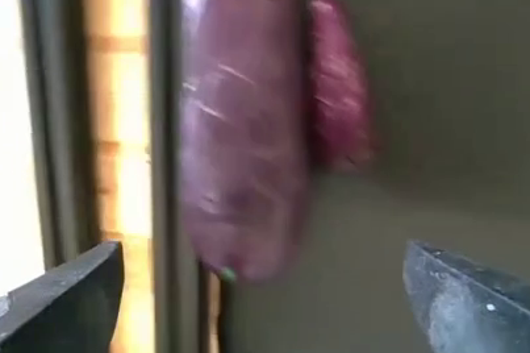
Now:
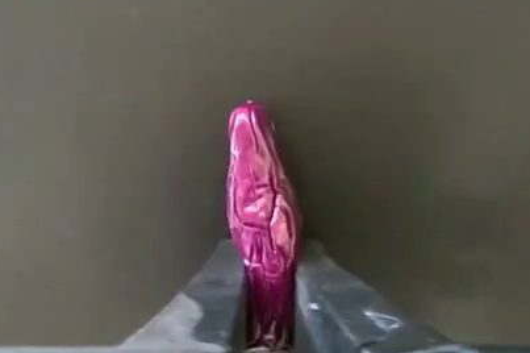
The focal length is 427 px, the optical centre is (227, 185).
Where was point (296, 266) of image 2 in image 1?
on the gripper
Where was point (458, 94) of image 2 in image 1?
out of view
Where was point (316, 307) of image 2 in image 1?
on the gripper
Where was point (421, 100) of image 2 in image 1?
out of view
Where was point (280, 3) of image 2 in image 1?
out of view
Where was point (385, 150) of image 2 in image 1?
out of view
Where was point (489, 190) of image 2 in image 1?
out of view
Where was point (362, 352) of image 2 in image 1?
on the gripper
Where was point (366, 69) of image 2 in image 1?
out of view
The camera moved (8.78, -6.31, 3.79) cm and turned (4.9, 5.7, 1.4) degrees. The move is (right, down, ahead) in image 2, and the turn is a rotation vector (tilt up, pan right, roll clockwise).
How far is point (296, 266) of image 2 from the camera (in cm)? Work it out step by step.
In image 1: it moves with the camera, so can't triangulate
Estimated depth ≈ 9.1 cm
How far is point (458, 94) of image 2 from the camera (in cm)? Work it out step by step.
In image 1: out of view, so can't triangulate
Estimated depth ≈ 9.4 cm
